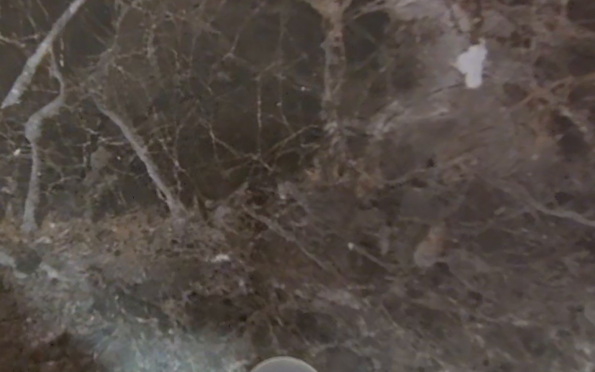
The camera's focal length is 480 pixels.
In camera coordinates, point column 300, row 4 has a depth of 5.3 inches.
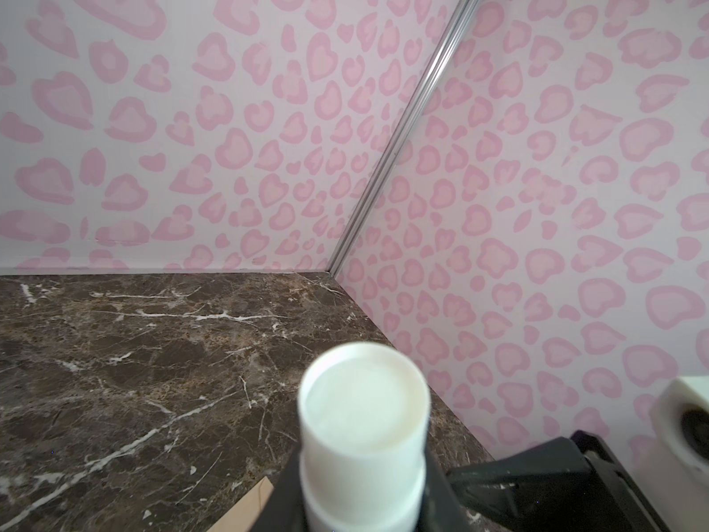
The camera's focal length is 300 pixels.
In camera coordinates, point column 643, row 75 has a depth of 21.0 inches.
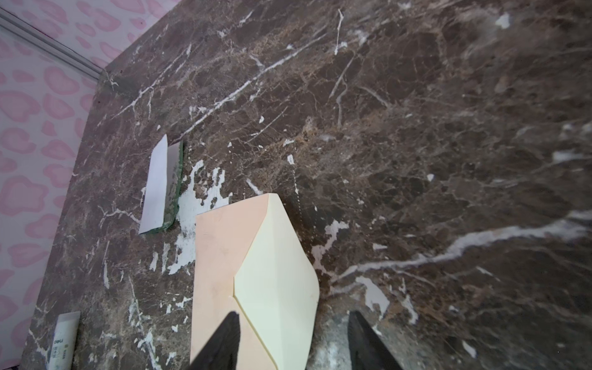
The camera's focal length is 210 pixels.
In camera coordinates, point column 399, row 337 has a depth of 5.6 inches.
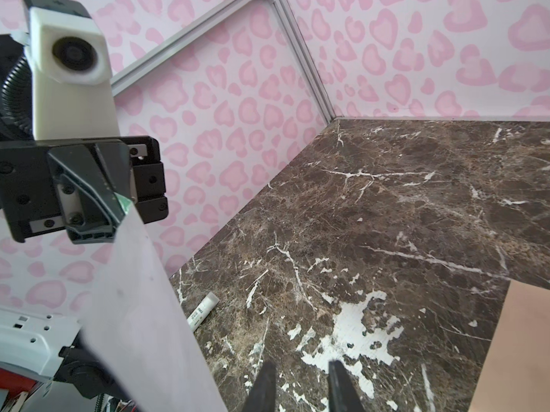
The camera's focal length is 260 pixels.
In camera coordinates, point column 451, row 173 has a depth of 16.4 inches.
